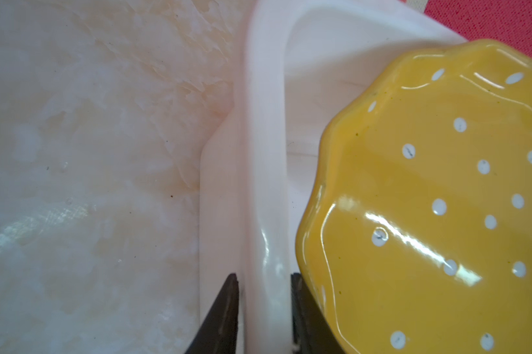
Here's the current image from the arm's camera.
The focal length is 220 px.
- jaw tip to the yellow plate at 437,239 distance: 107 mm
